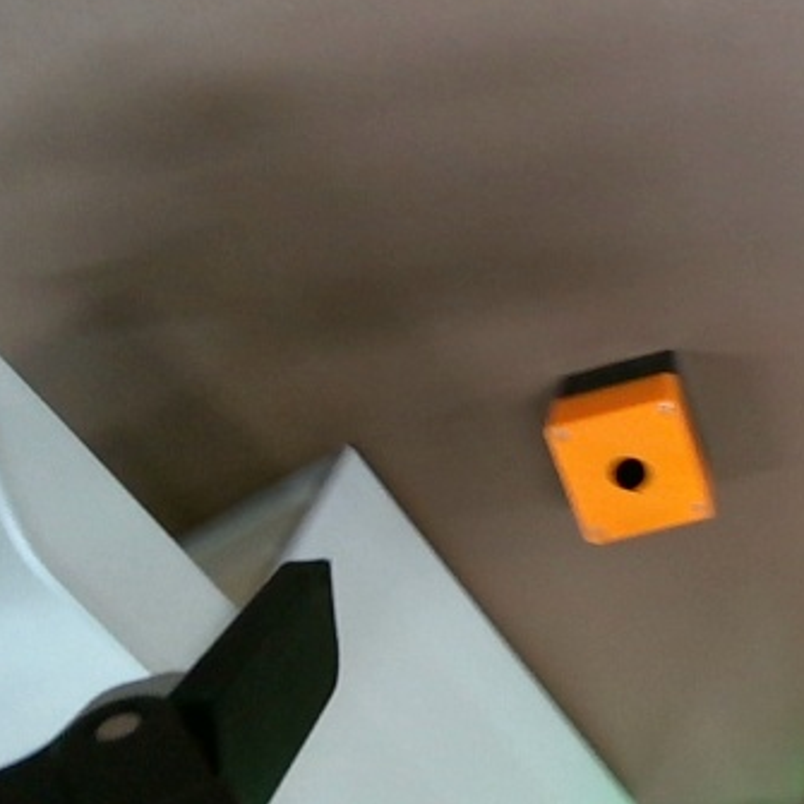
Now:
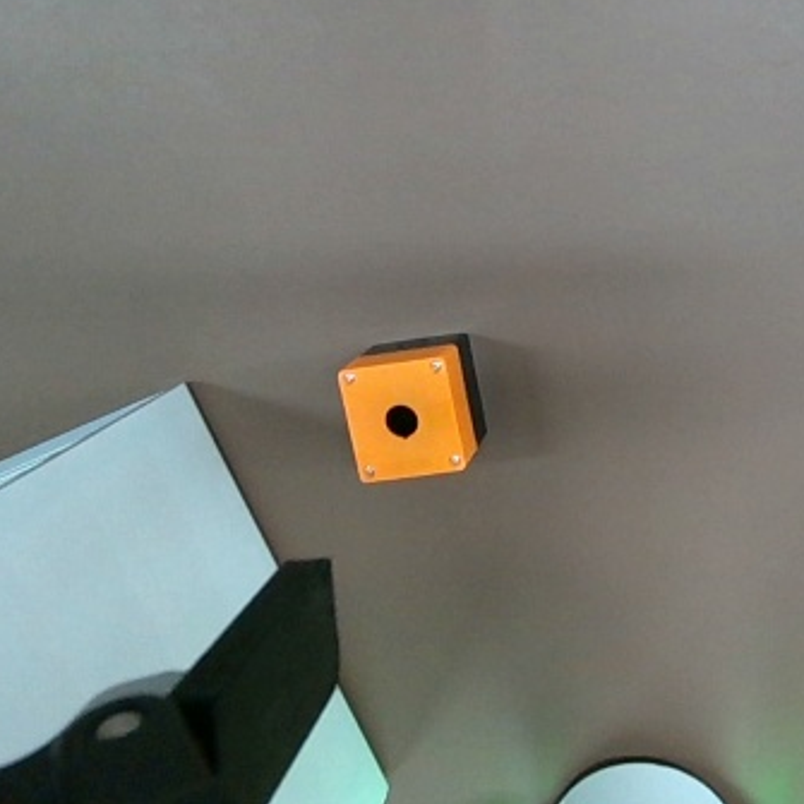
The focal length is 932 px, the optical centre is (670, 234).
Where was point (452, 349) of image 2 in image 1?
[669, 380]
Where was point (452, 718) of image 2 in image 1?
[694, 738]
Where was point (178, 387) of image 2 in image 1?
[347, 453]
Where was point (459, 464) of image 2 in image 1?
[701, 511]
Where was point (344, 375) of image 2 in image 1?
[555, 430]
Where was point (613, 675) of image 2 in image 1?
out of view
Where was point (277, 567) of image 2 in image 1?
[486, 619]
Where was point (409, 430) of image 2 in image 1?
[639, 483]
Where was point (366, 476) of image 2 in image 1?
[592, 535]
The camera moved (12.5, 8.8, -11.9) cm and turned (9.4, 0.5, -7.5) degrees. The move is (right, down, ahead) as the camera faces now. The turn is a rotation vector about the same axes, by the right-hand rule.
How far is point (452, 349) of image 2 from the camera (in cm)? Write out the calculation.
In image 1: (669, 380)
Lens distortion: small
With the camera's turn undone = (669, 380) rotated by (-9.4, -0.5, 7.5) degrees = (631, 540)
Shift in y = 540 - 349 = 191 px
Pixels from centre = 540 - 234 = 306 px
Depth = (focal length · move down - pixels from centre · move ahead) / shift = (932 · 8.8 - 306 · (-11.9)) / 191 = (8201.6 - (-3641.4)) / 191 = 11843 / 191 = 62.0 cm
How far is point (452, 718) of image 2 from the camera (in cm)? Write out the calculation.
In image 1: (694, 738)
Lens distortion: small
With the camera's turn undone = (694, 738) rotated by (-9.4, -0.5, 7.5) degrees = (604, 955)
Shift in y = 955 - 718 = 237 px
Pixels from centre = 955 - 234 = 721 px
Depth = (focal length · move down - pixels from centre · move ahead) / shift = (932 · 8.8 - 721 · (-11.9)) / 237 = (8201.6 - (-8579.9)) / 237 = 16781.5 / 237 = 70.8 cm
